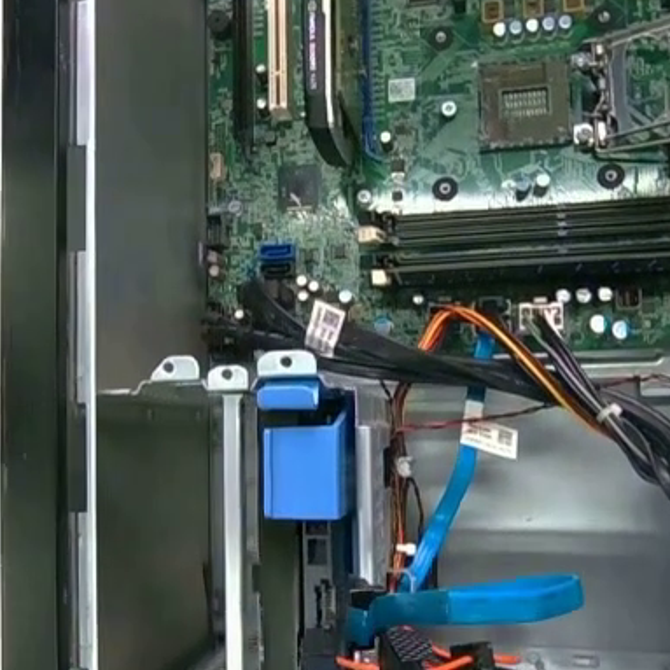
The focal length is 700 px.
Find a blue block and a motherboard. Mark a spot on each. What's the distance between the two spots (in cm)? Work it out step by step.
Blue block: at (307, 460), depth ≈ 19.9 cm
Motherboard: at (497, 140), depth ≈ 32.9 cm
Offset across the image ≈ 16.6 cm
Depth offset = 32.9 - 19.9 = 13.0 cm
Straight-line distance = √(offset across the image² + depth offset²) = √(16.6² + 13.0²) = 21.1 cm
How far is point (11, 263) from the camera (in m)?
0.202
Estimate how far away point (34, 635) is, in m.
0.196
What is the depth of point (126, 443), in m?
0.271
